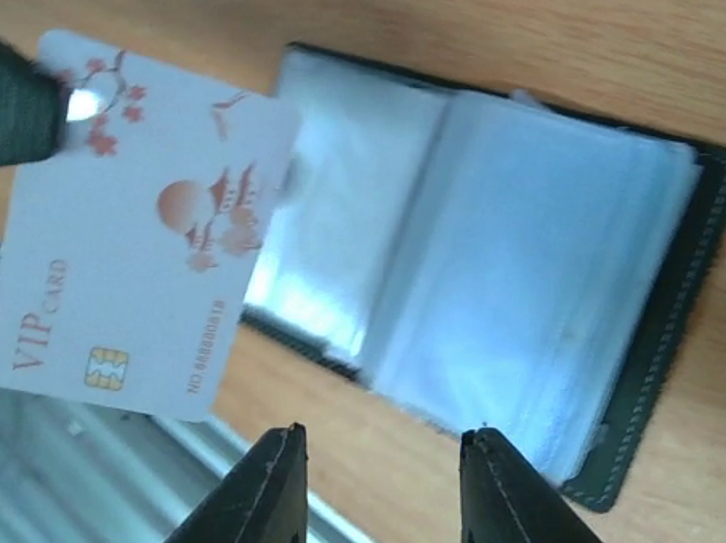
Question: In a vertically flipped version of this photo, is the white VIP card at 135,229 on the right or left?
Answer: left

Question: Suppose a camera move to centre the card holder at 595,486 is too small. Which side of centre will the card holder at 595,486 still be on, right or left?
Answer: right

